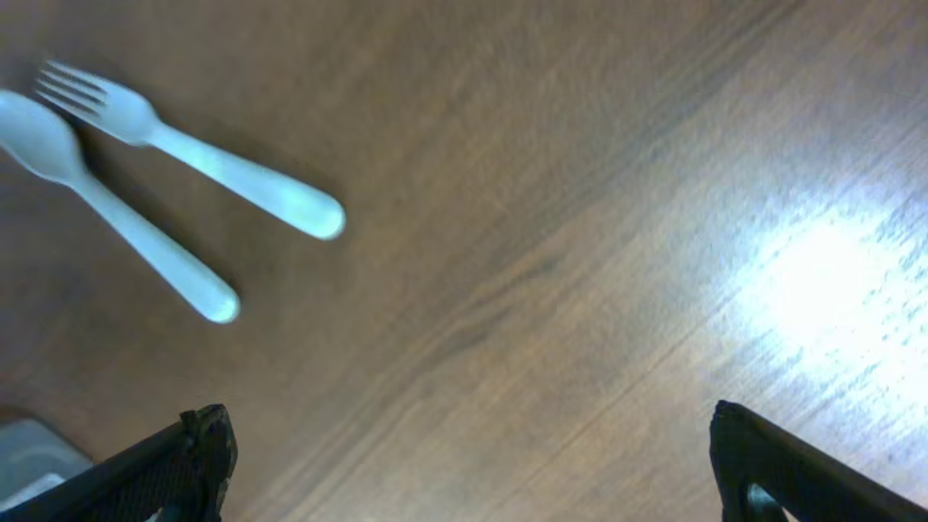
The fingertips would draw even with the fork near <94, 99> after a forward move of 17 centimeters.
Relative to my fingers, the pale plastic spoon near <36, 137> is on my left.
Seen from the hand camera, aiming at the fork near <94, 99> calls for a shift up.
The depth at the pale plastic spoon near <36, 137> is 24 centimeters.
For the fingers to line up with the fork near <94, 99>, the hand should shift 18 centimeters left.
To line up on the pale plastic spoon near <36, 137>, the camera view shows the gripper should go up.
